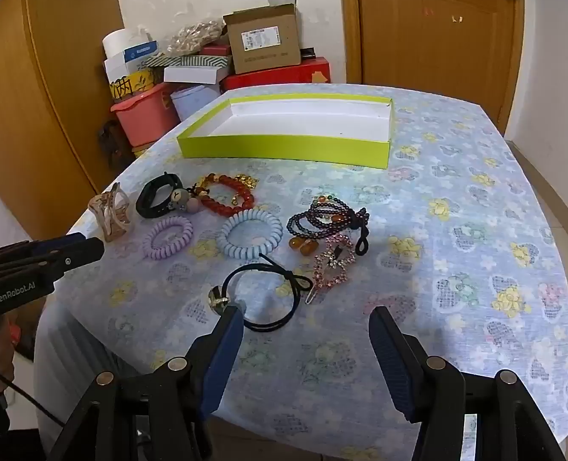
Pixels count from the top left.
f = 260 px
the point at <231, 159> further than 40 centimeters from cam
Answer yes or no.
No
